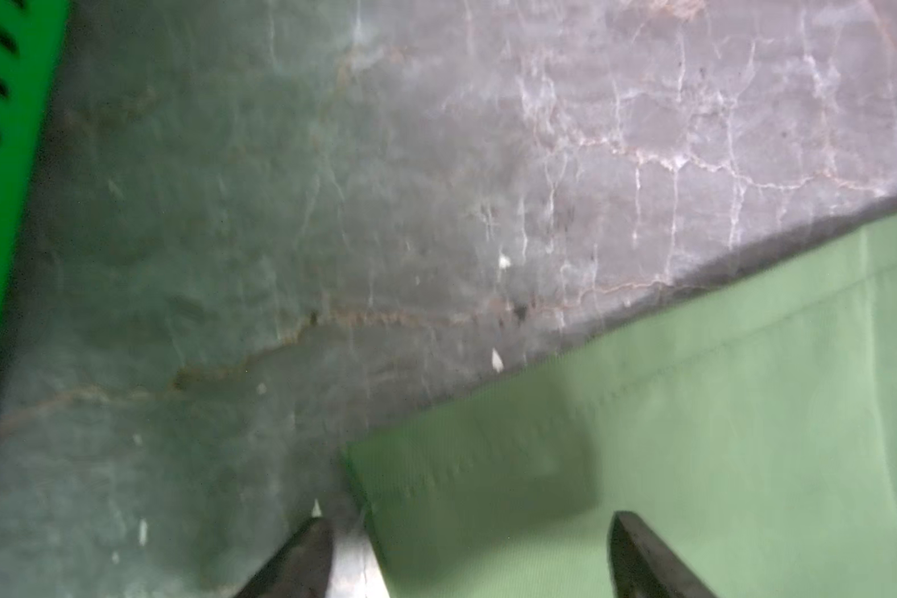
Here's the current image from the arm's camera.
To bring the tool in line with the cloth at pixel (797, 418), nudge it right.
Going by the hand-eye camera, the hand must shift toward the cloth up.
Relative to the camera, the cloth sits at a depth of 0.11 meters.
